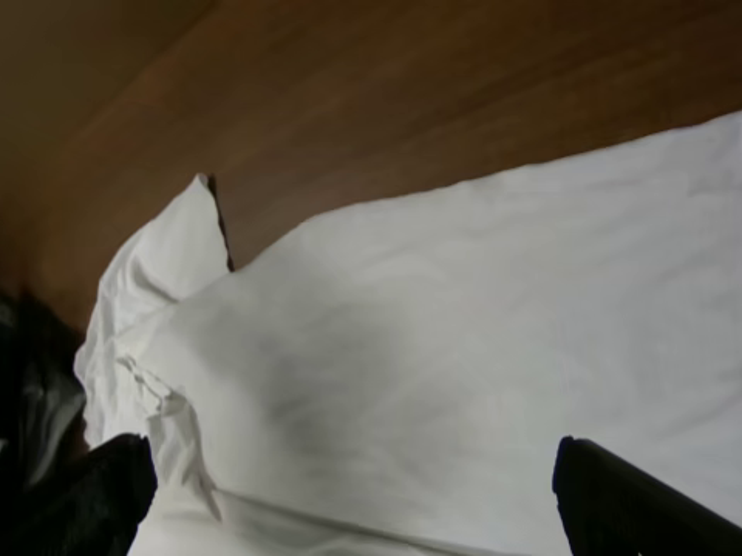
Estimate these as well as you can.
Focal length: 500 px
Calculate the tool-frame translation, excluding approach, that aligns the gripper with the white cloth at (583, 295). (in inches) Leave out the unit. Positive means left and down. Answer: (-5.2, 2.3)
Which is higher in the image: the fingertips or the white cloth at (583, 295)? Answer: the white cloth at (583, 295)
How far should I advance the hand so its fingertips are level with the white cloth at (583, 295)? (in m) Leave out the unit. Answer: 0.187
